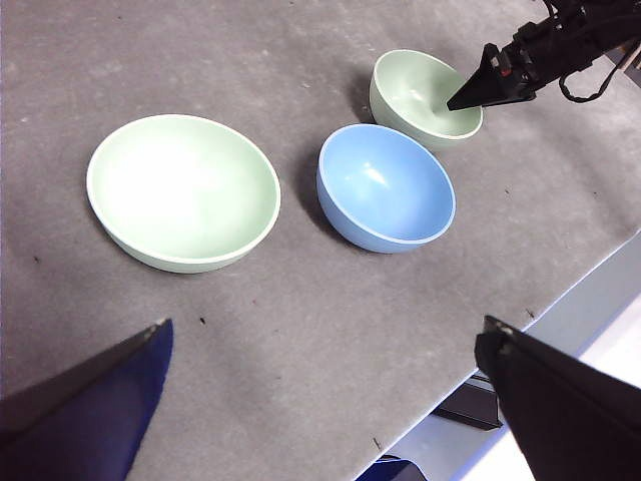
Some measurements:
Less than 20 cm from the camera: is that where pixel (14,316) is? no
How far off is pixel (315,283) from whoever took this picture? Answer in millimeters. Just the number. 401
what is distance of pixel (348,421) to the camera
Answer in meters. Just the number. 0.091
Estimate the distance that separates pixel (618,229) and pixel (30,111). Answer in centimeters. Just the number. 67.5
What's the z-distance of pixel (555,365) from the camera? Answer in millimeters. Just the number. 87
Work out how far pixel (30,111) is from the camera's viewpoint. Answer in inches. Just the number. 15.5
